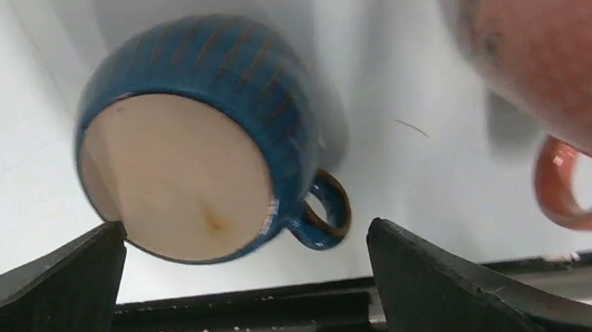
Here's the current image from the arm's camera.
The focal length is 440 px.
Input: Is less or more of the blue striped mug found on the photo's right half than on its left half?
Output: less
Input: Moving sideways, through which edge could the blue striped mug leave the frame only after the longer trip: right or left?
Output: right
